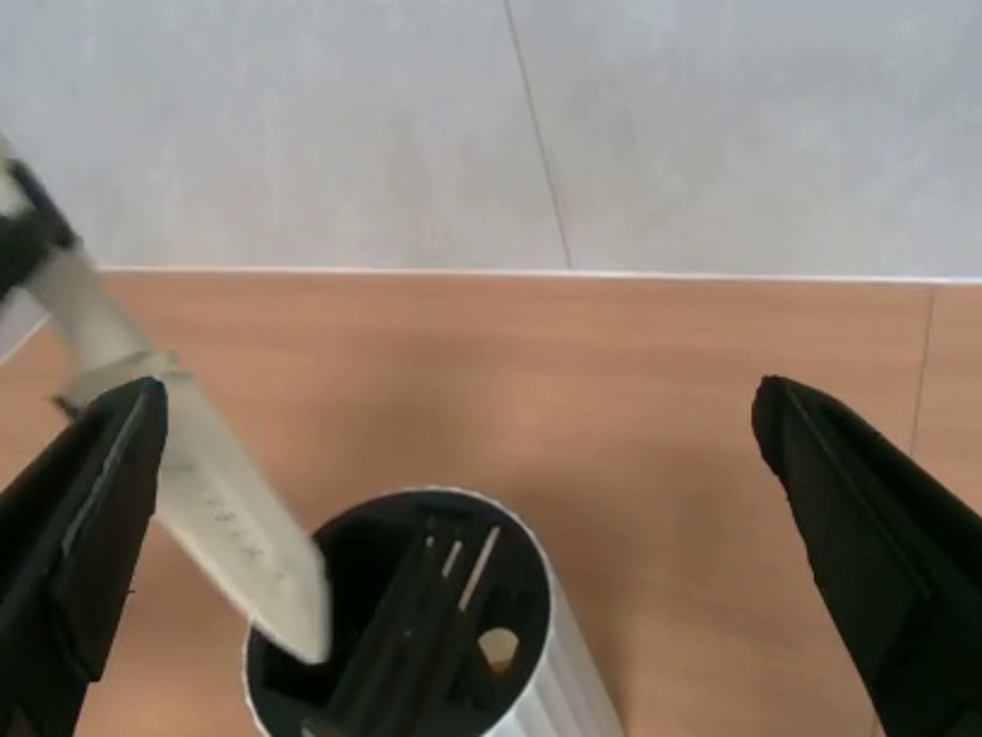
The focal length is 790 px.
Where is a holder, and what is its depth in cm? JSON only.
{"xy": [447, 694], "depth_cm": 32.6}
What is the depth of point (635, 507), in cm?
56.7
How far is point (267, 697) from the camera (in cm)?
34.0
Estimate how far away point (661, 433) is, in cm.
61.0
